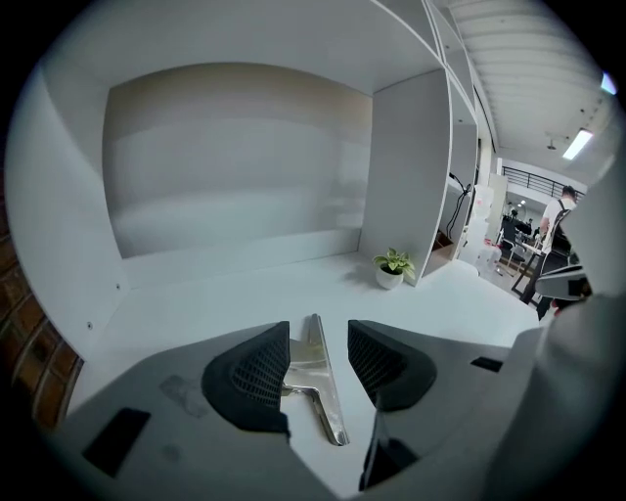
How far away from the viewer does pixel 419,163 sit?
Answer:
That's 25.2cm.
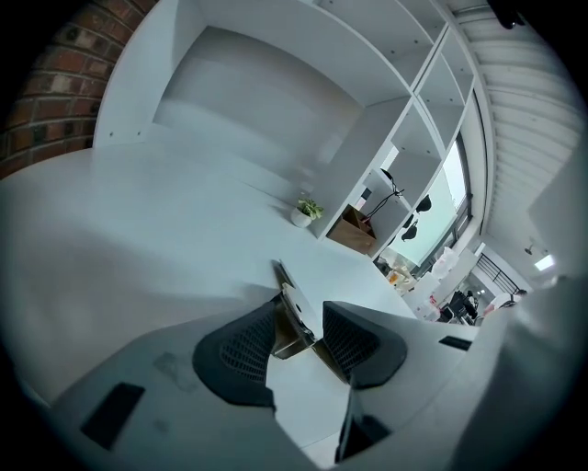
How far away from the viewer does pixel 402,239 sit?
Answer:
That's 156.7cm.
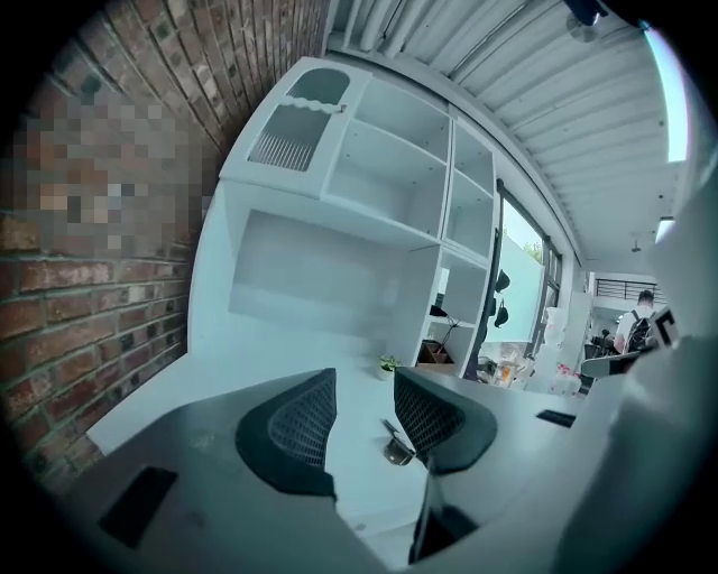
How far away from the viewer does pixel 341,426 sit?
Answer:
That's 30.1cm.
